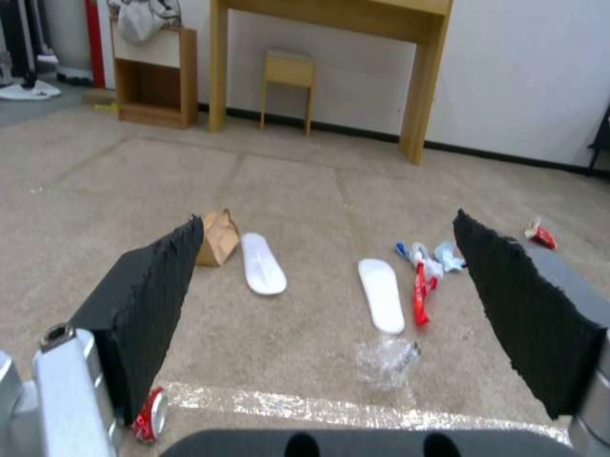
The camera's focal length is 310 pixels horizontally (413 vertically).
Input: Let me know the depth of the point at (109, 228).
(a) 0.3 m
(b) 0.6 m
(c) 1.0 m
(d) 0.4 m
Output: (c)
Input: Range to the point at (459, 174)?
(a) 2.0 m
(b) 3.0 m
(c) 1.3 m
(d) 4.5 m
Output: (a)
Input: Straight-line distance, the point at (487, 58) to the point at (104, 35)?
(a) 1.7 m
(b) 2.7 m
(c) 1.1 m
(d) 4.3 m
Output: (b)
